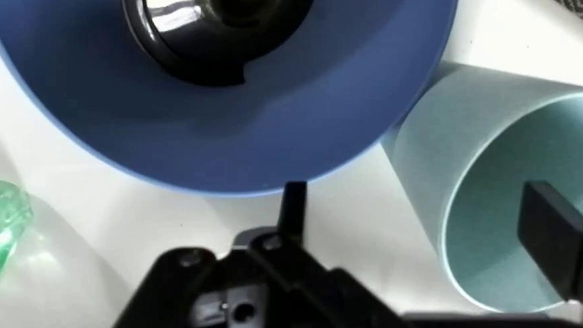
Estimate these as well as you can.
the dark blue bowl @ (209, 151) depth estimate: 23.0 cm
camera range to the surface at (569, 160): 22.2 cm
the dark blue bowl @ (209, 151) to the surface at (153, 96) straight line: 3.7 cm
